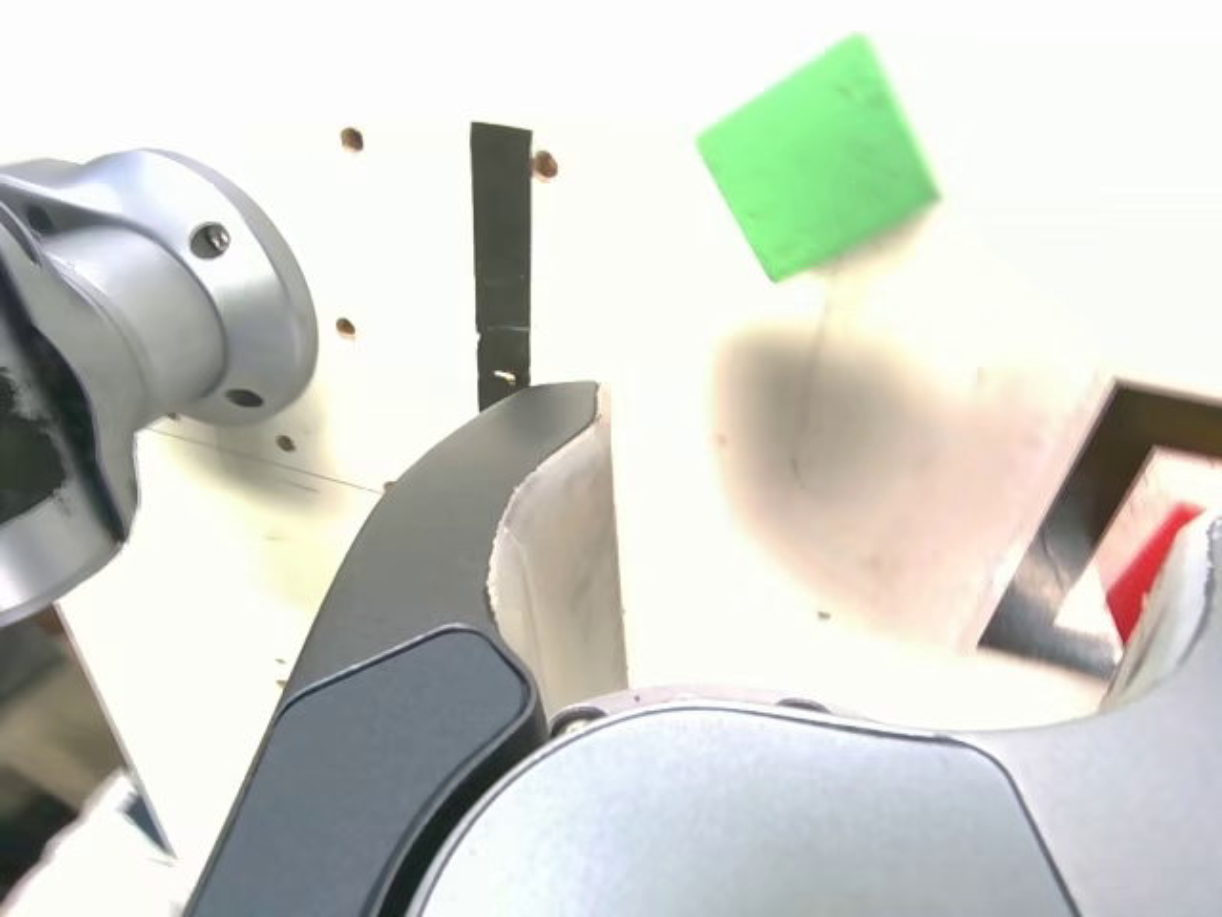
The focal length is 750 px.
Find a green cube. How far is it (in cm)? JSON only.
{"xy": [816, 167], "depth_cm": 16.0}
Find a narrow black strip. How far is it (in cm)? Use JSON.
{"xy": [499, 148], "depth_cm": 21.9}
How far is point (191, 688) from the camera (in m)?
0.449
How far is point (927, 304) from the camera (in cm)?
20.6
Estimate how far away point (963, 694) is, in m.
0.274
